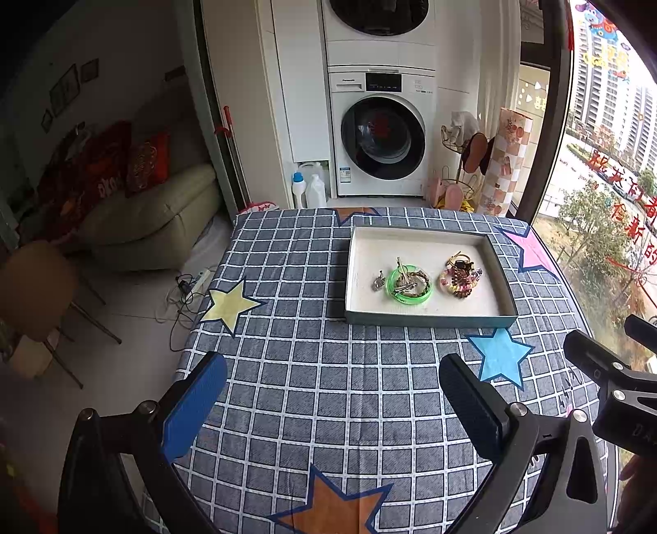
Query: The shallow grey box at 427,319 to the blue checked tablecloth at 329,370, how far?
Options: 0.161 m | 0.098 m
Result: 0.161 m
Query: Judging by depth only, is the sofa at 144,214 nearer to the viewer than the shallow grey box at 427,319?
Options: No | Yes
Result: No
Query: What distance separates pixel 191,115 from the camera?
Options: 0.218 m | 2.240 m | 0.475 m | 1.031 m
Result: 1.031 m
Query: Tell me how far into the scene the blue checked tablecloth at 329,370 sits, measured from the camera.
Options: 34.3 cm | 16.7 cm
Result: 34.3 cm
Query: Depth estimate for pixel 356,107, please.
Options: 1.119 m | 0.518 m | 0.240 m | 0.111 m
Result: 1.119 m
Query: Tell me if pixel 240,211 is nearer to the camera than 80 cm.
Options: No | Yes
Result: No
